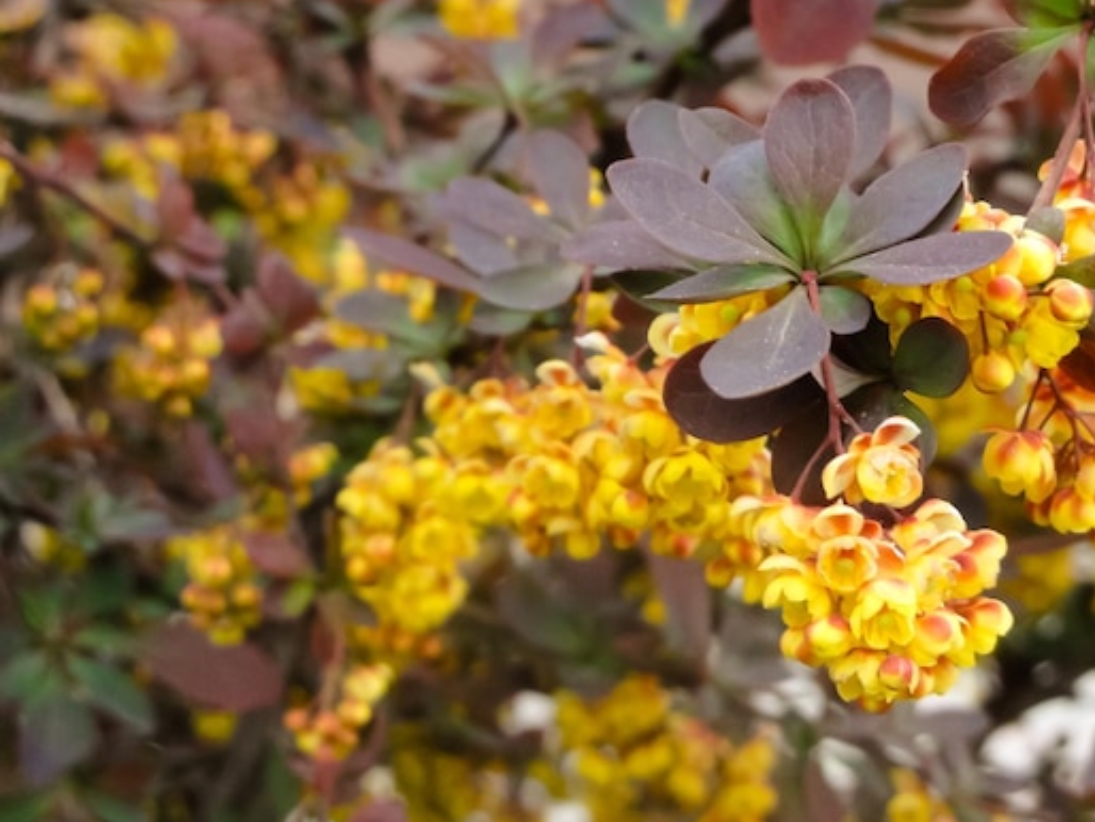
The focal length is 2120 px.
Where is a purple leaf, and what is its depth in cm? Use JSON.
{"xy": [687, 214], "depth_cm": 28.5}
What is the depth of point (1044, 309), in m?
0.28
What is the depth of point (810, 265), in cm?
29.1
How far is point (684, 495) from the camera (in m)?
0.31
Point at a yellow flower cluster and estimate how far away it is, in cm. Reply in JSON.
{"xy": [876, 593], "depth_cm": 26.5}
